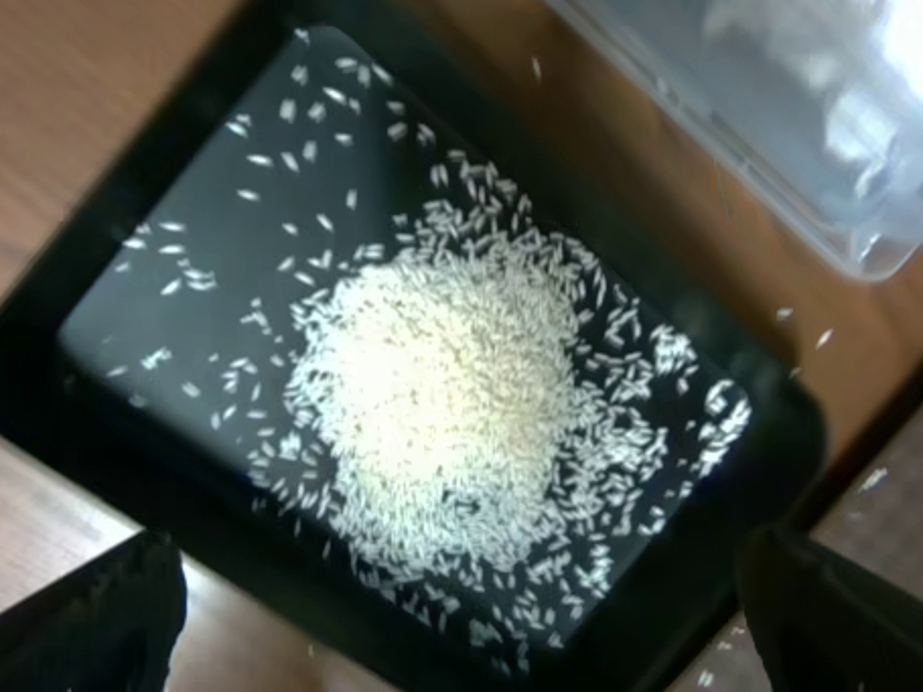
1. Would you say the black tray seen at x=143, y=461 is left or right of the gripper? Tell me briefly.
From what I can see, left.
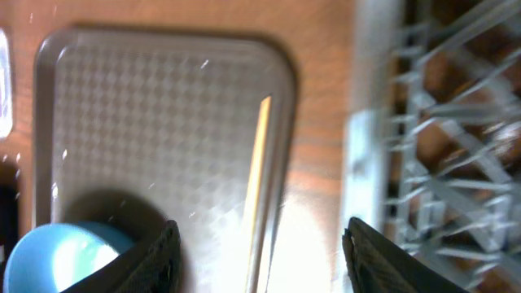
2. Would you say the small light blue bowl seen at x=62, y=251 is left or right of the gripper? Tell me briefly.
From what I can see, left.
